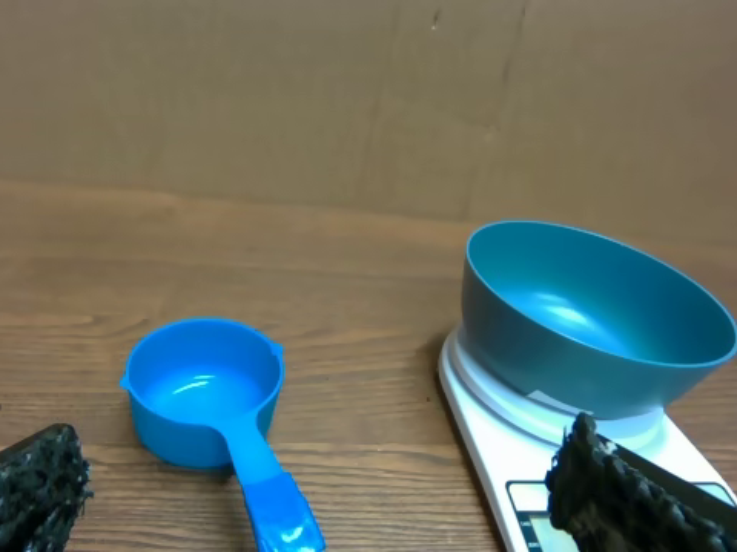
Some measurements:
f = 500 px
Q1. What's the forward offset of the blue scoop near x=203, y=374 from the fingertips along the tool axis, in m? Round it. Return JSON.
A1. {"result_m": 0.19}

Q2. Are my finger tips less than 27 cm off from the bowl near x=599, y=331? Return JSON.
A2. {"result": false}

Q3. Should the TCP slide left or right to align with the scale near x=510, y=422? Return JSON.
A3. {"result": "right"}

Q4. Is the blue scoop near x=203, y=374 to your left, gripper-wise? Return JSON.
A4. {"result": true}

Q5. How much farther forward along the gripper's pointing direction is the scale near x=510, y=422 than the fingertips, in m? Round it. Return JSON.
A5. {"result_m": 0.17}

